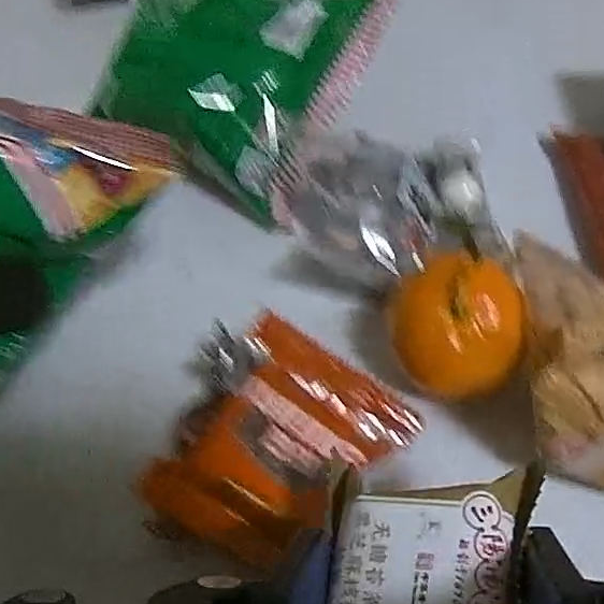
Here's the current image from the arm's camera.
**Question:** In a coordinate system for this image where y increases upward, would the small tan cake packet located at (418, 578) get a lower y value than the orange located at (458, 326)?
**Answer:** yes

**Question:** In a depth map coloured red for near and blue for far, would the orange located at (458, 326) be bluer than the small tan cake packet located at (418, 578)?
**Answer:** yes

**Question:** Pulling the orange located at (458, 326) toward the side edge of the photo it's farthest from: left or right?
**Answer:** left

